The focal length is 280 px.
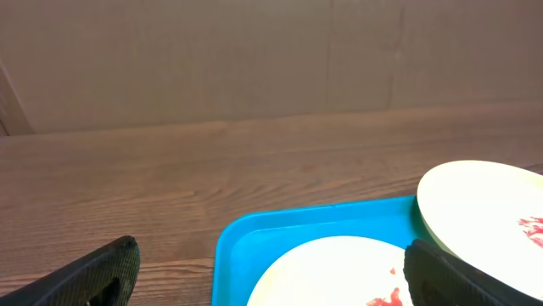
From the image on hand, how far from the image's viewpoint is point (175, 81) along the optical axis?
0.572m

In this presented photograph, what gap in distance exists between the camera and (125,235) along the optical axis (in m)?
0.332

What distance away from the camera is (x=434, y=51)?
57.8cm

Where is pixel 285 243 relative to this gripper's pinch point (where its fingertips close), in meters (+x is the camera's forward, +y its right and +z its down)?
(0.213, 0.015, 0.066)

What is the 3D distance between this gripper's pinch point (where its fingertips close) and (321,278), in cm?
19.6

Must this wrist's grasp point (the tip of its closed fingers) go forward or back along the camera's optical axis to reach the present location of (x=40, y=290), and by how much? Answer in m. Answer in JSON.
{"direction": "back", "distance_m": 0.036}

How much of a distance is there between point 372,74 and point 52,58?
25.76 inches

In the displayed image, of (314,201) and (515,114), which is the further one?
(515,114)

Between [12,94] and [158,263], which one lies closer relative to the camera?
[158,263]

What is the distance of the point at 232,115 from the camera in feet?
2.022

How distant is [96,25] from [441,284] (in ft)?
2.115

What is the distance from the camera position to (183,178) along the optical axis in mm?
427

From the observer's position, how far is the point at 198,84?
0.579 meters

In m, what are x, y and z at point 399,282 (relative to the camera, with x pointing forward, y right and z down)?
(0.257, 0.118, 0.120)

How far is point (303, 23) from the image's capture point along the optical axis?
53.5 centimetres

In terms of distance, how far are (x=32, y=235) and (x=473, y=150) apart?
25.87 inches

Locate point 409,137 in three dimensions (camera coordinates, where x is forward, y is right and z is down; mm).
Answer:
(509, 253, -31)

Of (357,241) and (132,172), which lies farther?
(132,172)

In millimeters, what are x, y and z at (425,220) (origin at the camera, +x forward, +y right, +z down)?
(282, 157, 68)

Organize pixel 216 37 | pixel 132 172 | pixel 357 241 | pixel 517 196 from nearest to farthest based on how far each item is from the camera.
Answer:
pixel 357 241 < pixel 517 196 < pixel 132 172 < pixel 216 37

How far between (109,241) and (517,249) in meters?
0.447

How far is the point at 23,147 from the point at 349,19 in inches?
27.44

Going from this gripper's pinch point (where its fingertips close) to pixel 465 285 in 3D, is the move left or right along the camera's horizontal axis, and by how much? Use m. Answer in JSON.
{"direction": "right", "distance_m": 0.049}

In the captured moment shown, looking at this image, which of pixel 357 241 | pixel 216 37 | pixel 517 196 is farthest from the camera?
pixel 216 37

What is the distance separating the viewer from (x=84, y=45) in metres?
0.530

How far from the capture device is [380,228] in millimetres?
321

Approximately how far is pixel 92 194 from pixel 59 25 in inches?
13.61
